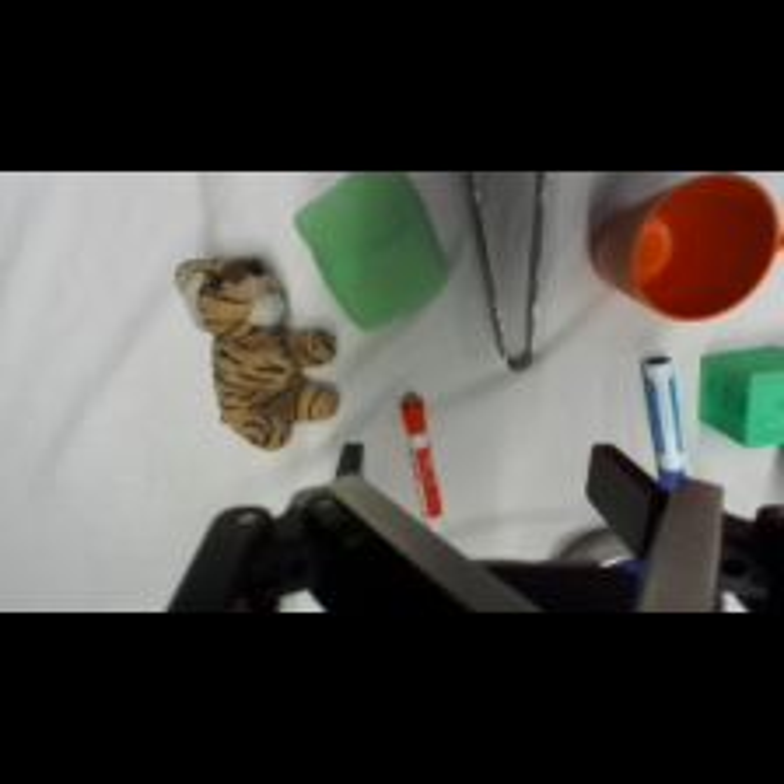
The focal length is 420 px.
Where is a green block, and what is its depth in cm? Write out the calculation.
Position in the image: (743, 393)
Endpoints: (742, 351), (742, 442)
Size in pixels = 442 − 351 = 91 px
Real size ≈ 6.9 cm
Distance from the camera = focal length × real size / size in pixels = 420 × 6.9 / 91 = 31.8 cm
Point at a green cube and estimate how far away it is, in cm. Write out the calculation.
Position in the image: (372, 246)
Endpoints: (323, 272), (429, 219)
Size in pixels = √((429 − 323)² + (272 − 219)²) = 119 px
Real size ≈ 8.7 cm
Distance from the camera = focal length × real size / size in pixels = 420 × 8.7 / 119 = 30.7 cm
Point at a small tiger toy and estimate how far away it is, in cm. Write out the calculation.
Position in the image: (253, 351)
Endpoints: (237, 256), (293, 425)
Size in pixels = √((293 − 237)² + (425 − 256)²) = 178 px
Real size ≈ 12.4 cm
Distance from the camera = focal length × real size / size in pixels = 420 × 12.4 / 178 = 29.3 cm
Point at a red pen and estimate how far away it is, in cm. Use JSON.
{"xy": [421, 456], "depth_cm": 35.6}
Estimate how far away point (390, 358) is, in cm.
34.2
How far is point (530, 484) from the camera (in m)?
0.37
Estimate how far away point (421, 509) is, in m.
0.38
